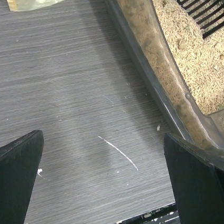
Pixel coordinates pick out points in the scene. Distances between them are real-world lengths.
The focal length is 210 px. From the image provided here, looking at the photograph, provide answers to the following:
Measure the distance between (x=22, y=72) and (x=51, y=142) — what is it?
109mm

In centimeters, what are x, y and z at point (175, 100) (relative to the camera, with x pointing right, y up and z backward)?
(7.7, 1.4, -24.9)

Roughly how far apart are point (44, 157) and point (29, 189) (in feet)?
0.546

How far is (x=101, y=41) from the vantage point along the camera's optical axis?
1.064 feet

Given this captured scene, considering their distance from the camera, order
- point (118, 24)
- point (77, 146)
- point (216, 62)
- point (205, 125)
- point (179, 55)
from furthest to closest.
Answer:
point (216, 62)
point (179, 55)
point (77, 146)
point (118, 24)
point (205, 125)

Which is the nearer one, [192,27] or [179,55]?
[179,55]

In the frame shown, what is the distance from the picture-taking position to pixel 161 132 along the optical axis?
322mm

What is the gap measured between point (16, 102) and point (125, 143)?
16.6 centimetres

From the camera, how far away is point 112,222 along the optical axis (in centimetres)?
28.7

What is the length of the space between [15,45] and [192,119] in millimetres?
263

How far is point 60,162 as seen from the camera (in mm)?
284

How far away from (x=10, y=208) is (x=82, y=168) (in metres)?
0.195

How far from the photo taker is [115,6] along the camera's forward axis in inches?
10.48

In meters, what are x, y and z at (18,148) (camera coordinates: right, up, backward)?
(-0.049, -0.019, -0.106)

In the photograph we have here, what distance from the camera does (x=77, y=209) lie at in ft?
0.917

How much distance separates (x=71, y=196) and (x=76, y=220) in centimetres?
3.2

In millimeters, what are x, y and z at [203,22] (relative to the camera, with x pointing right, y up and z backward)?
(159, 156, -361)

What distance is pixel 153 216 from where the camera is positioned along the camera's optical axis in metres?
0.301

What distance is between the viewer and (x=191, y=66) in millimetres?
325

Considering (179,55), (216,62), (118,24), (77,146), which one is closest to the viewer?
(118,24)

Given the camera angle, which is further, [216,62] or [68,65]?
[216,62]

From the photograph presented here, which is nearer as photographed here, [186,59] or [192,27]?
[186,59]

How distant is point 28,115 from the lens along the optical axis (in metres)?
0.285
